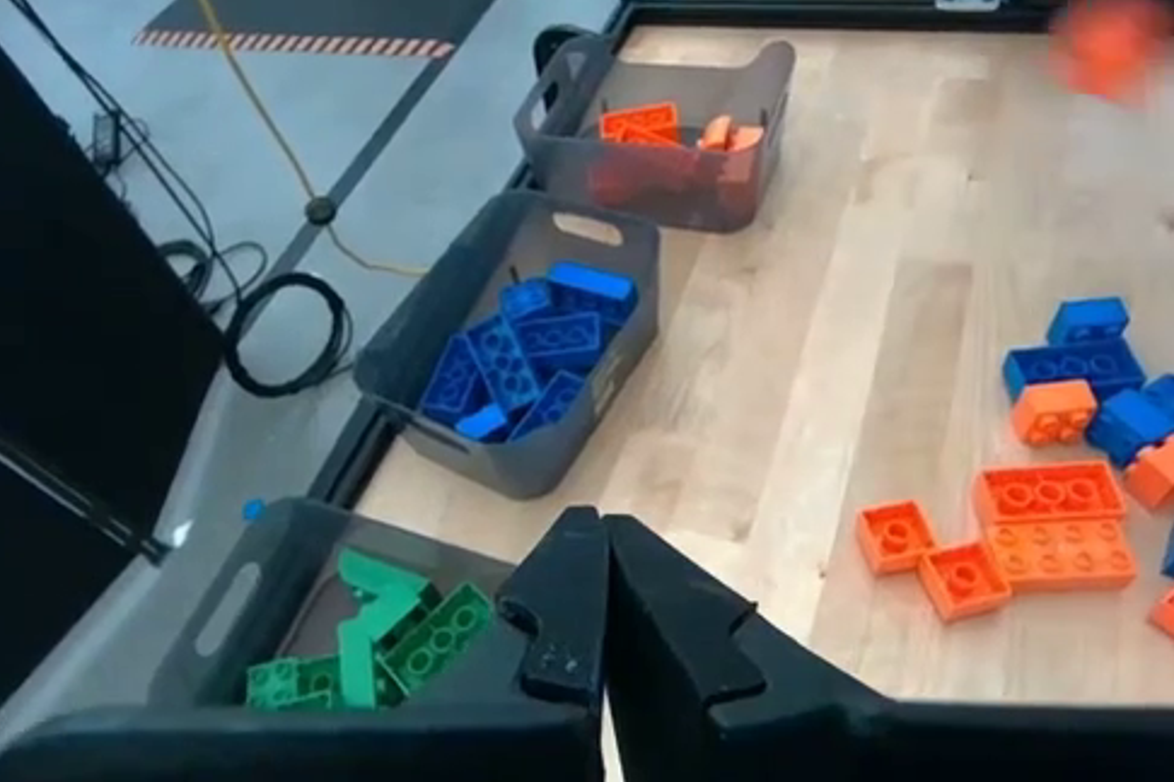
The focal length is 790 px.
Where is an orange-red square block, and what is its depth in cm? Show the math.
Pixel: (894, 534)
Endpoints: (887, 506), (904, 571)
Apparent size = √((904 − 887)² + (571 − 506)²) = 67 px
Real size ≈ 3.9 cm
Distance = focal length × real size ÷ apparent size = 790 × 3.9 ÷ 67 = 46.0 cm
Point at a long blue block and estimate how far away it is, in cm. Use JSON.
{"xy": [1172, 392], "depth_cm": 43.7}
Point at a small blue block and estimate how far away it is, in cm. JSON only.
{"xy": [1131, 425], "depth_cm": 42.2}
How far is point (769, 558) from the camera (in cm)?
45.6
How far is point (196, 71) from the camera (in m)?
2.759
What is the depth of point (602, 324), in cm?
55.1
